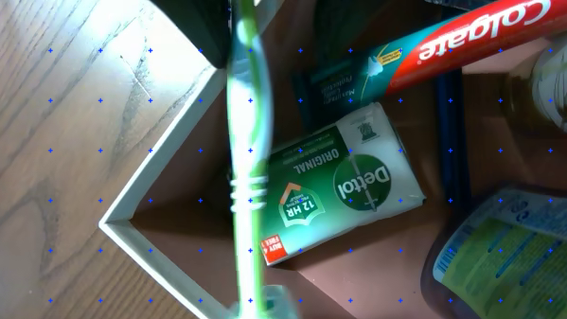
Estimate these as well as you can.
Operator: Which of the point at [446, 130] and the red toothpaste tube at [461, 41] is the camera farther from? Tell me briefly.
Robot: Looks like the point at [446, 130].
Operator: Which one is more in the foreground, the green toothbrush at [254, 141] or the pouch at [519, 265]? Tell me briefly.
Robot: The green toothbrush is nearer.
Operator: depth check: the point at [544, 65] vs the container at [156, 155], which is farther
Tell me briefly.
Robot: The more distant is the point at [544, 65].
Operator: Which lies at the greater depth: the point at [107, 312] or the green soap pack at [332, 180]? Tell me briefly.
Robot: The point at [107, 312] is deeper.
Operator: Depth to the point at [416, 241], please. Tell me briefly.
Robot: 172mm, roughly.
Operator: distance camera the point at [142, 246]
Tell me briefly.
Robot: Somewhere near 101mm.
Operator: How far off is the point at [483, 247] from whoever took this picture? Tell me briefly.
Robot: Close to 127mm.
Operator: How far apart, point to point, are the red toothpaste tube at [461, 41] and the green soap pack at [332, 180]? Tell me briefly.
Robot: The distance is about 81mm.
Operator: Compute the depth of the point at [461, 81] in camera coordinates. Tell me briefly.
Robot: The depth is 166mm.
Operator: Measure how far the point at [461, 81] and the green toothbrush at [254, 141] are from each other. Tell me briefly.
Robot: I get 139mm.
